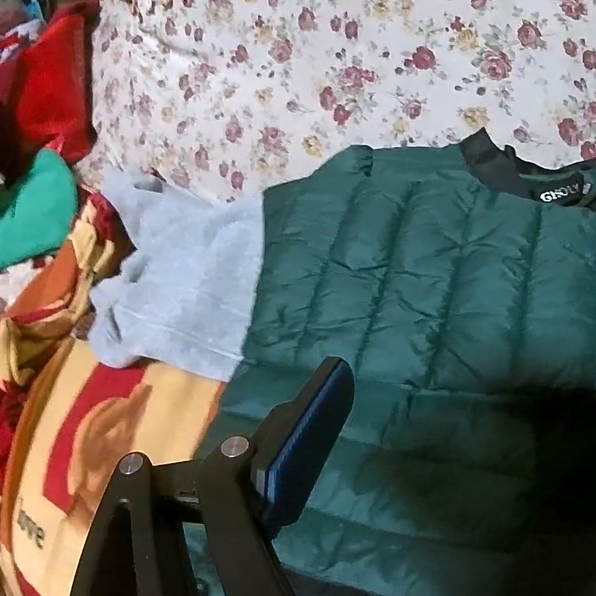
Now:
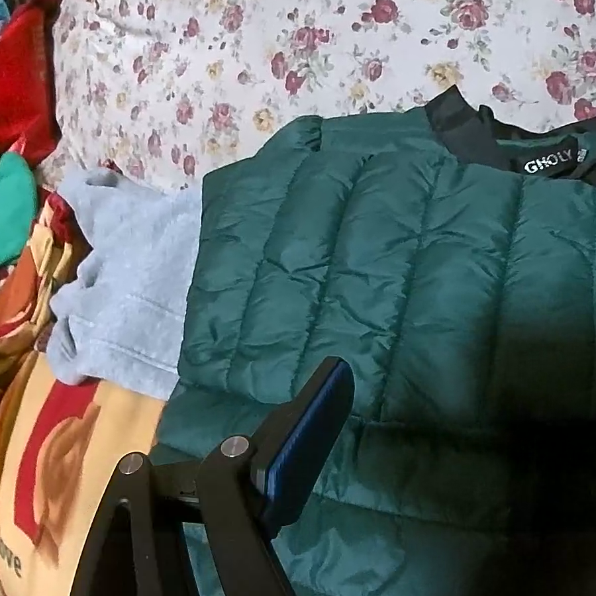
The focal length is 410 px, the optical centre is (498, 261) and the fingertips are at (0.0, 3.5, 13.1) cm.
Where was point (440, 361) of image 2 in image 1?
[481, 339]
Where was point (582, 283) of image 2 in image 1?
[588, 285]
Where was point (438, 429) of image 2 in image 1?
[479, 393]
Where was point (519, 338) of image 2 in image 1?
[541, 324]
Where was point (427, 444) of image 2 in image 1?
[469, 405]
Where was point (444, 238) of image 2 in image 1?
[481, 248]
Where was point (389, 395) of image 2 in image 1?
[438, 366]
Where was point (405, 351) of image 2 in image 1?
[452, 332]
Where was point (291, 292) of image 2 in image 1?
[354, 286]
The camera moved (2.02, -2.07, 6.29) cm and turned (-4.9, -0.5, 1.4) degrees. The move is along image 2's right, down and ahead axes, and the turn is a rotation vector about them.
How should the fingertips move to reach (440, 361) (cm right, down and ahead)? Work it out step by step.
In image 1: (481, 339)
Lens distortion: small
With the camera's turn undone = (481, 339) rotated by (4.9, 0.5, -1.4) degrees = (486, 303)
Disparity in y = 303 − 361 = -58 px
Pixels from centre = 303 − 261 = 42 px
Depth = (focal length × move down − pixels from centre × move ahead) / disparity = (410 × (-2.07) − 42 × 6.29) / (-58) = (-848.7 − 264.18) / (-58) = -1112.88 / (-58) = 19.2 cm
Right of the camera ≈ -2.8 cm
Down from the camera ≈ 4.8 cm
Offset = (right, down, depth) − fingertips = (-2.8, 4.8, 19.2) − (0.0, 3.5, 13.1) = (-2.8, 1.3, 6.1) cm
Between the fingers? no
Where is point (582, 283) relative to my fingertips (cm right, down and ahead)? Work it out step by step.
In image 1: (588, 285)
Lens distortion: small
With the camera's turn undone = (588, 285) rotated by (4.9, 0.5, -1.4) degrees = (592, 248)
Disparity in y = 248 − 283 = -35 px
Pixels from centre = 248 − 261 = -13 px
Depth = (focal length × move down − pixels from centre × move ahead) / disparity = (410 × (-2.07) − (-13) × 6.29) / (-35) = (-848.7 − (-81.77)) / (-35) = -766.93 / (-35) = 21.9 cm
Right of the camera = (x − centre x) × depth / focal length = (582 − 498) × 21.9 / 410 = 4.5 cm
Down from the camera = (y − centre y) × depth / focal length = (283 − 261) × 21.9 / 410 = 1.2 cm
Offset = (right, down, depth) − fingertips = (4.5, 1.2, 21.9) − (0.0, 3.5, 13.1) = (4.5, -2.3, 8.8) cm
Between the fingers? no
